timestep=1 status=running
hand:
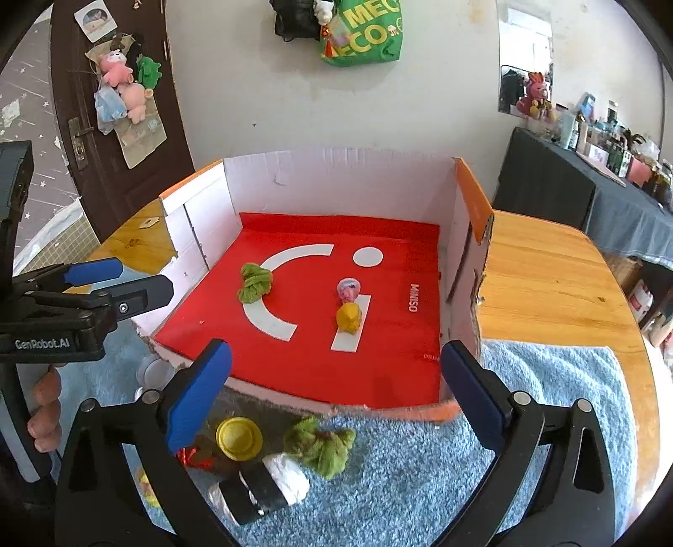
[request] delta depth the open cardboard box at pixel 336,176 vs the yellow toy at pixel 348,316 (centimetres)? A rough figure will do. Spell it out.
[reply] Eight centimetres.
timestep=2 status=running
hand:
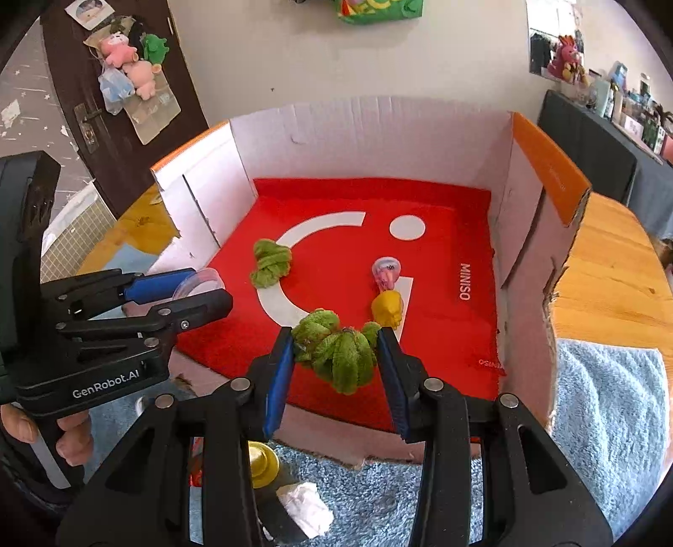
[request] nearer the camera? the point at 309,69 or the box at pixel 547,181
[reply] The box at pixel 547,181.
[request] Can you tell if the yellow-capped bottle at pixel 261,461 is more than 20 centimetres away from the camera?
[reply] No.
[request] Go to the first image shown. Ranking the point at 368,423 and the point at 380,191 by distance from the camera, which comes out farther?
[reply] The point at 380,191.
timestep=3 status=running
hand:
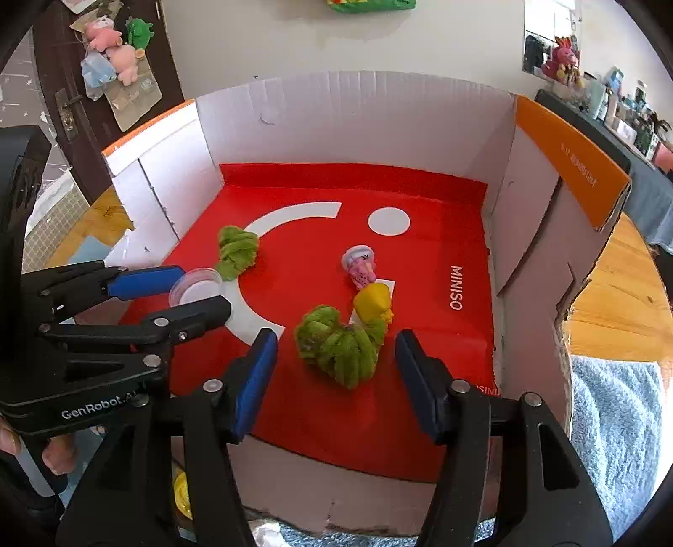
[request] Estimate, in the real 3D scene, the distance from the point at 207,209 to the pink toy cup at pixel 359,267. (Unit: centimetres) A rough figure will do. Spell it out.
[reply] Eighteen centimetres.
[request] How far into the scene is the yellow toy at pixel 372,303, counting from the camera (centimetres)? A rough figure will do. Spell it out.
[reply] Thirteen centimetres.
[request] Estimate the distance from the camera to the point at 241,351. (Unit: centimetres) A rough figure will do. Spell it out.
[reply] Fourteen centimetres.
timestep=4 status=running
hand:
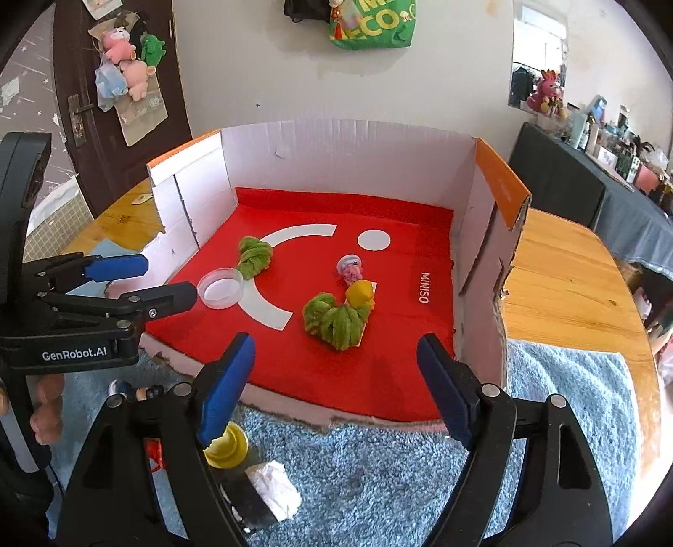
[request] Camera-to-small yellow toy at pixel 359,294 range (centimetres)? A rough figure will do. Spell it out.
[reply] Eighteen centimetres.
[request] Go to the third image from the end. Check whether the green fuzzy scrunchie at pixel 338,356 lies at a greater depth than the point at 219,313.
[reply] No.
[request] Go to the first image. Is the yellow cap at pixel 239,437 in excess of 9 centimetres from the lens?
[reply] Yes.
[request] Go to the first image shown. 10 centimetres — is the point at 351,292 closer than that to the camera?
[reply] No.
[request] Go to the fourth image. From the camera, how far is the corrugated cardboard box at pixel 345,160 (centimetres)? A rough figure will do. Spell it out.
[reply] Twenty-five centimetres.
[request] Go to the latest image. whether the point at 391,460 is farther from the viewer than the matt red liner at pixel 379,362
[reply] No.
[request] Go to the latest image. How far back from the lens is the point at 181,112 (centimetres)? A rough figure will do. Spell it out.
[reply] One hundred seventeen centimetres.
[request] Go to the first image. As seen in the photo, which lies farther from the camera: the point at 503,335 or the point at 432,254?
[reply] The point at 432,254.
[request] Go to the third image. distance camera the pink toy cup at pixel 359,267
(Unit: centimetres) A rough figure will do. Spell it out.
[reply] Fifteen centimetres.
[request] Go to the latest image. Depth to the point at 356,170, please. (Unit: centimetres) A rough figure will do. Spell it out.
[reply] Twenty-five centimetres.
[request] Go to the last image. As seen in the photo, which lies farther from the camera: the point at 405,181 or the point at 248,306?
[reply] The point at 405,181.
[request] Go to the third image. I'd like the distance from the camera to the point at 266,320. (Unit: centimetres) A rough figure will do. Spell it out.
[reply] Fifteen centimetres.
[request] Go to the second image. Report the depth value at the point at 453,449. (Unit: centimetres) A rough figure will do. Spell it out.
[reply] Five centimetres.
